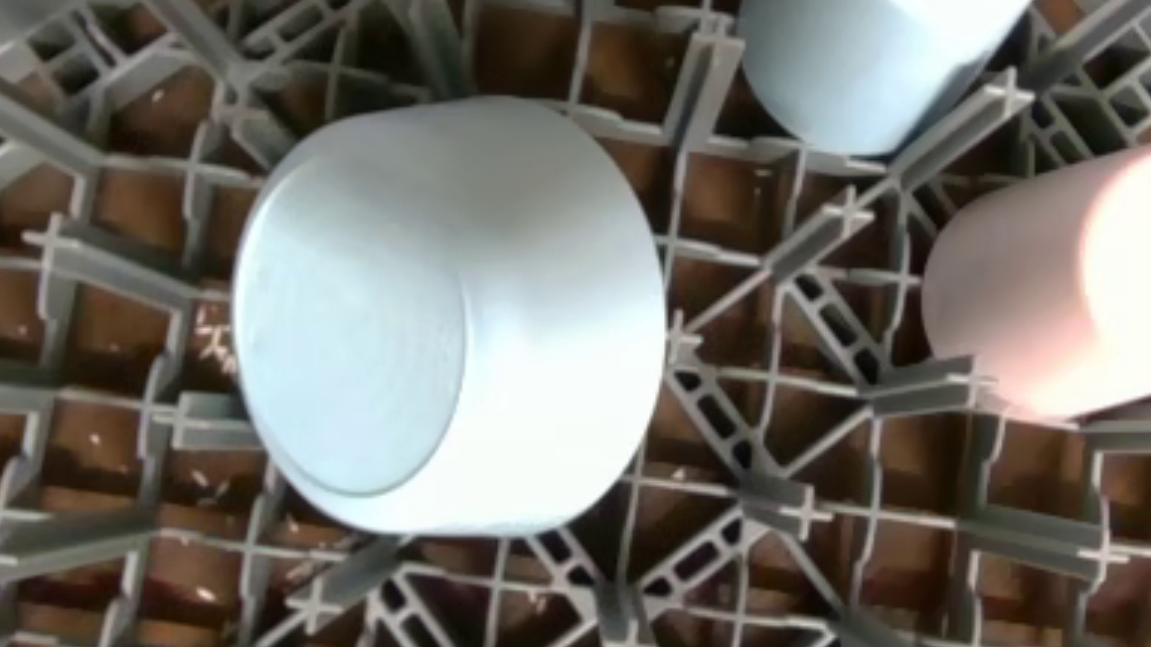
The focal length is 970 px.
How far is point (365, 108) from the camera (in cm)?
30.7
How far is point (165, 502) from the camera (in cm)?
31.0
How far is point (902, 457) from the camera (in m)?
0.326
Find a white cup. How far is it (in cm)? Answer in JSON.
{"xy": [448, 278], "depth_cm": 20.6}
